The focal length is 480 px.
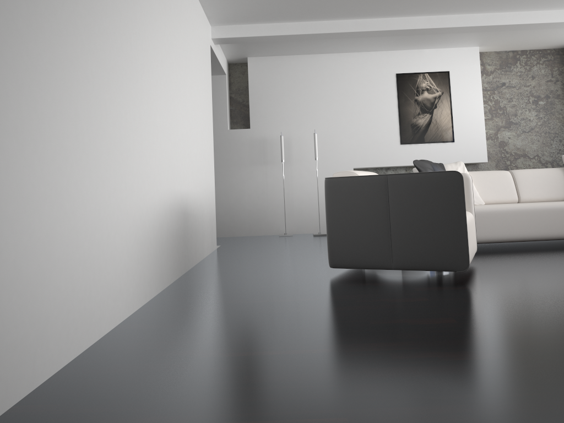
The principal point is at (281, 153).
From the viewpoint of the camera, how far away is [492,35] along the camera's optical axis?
6.33m

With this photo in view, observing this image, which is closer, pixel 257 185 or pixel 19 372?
pixel 19 372

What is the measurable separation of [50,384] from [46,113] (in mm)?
871

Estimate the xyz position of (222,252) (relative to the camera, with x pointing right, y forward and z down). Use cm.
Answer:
(-59, 487, 100)

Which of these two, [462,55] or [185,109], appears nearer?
[185,109]

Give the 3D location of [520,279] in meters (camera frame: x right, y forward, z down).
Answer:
(1.41, 2.86, 0.74)

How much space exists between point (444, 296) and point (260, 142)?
176 inches

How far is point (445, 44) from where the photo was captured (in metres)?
6.64

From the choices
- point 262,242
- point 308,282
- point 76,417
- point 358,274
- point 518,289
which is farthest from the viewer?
point 262,242

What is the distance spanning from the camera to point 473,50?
682 cm

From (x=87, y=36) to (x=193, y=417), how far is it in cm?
151

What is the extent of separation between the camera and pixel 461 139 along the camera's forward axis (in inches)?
265

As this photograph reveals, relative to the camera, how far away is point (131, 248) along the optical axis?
2.45m

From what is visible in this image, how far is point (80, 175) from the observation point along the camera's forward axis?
6.18ft

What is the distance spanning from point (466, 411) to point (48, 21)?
175 centimetres

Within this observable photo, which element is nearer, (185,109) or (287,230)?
(185,109)

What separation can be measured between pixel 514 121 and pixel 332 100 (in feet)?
8.75

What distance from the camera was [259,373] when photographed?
1.54 m

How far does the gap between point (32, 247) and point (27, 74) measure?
0.54 m

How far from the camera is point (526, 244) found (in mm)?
4439

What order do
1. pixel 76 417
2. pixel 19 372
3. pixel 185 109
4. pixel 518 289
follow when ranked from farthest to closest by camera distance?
pixel 185 109 → pixel 518 289 → pixel 19 372 → pixel 76 417

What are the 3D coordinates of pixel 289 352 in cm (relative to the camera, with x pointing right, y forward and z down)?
(3, 173, 71)

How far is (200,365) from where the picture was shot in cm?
163
